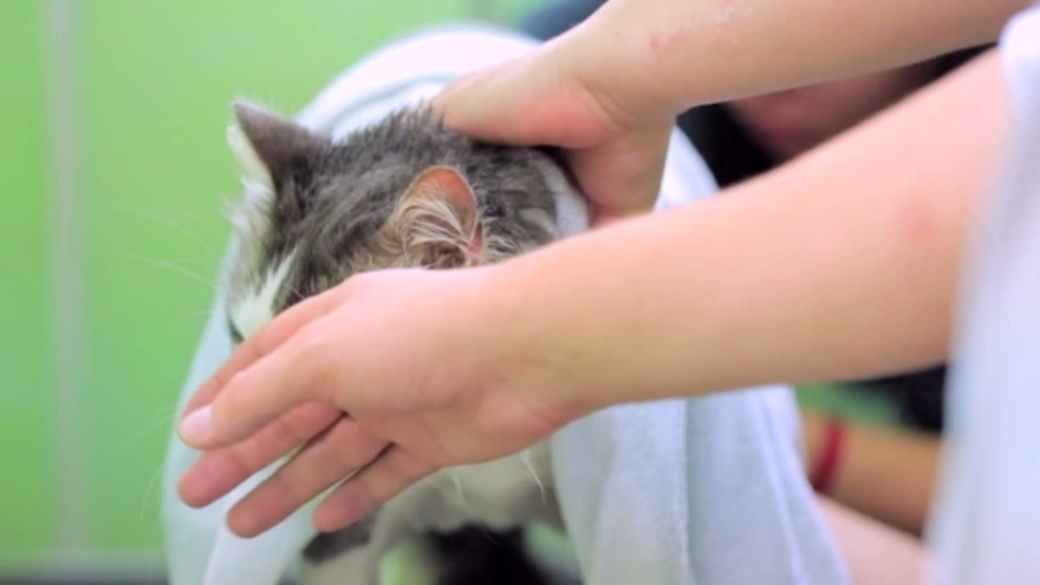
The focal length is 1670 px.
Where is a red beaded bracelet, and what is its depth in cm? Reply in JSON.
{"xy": [829, 457], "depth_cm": 111.4}
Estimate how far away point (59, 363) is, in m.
1.218
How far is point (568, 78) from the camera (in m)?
0.768
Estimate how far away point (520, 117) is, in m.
0.780
